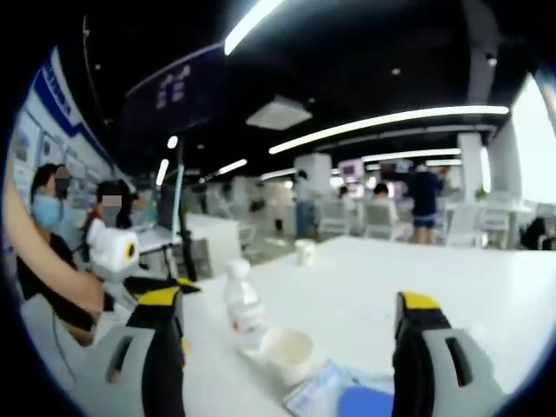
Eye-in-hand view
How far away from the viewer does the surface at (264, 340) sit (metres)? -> 0.202 metres.
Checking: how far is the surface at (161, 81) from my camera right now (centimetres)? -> 47.8 centimetres.
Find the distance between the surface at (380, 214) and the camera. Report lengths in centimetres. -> Roughly 200.8 centimetres from the viewpoint.
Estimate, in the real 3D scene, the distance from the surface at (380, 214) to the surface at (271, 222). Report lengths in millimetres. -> I'd say 3503 millimetres.
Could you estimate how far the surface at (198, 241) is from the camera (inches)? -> It's roughly 75.2 inches from the lens.
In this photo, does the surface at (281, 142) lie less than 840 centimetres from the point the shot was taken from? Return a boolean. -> true
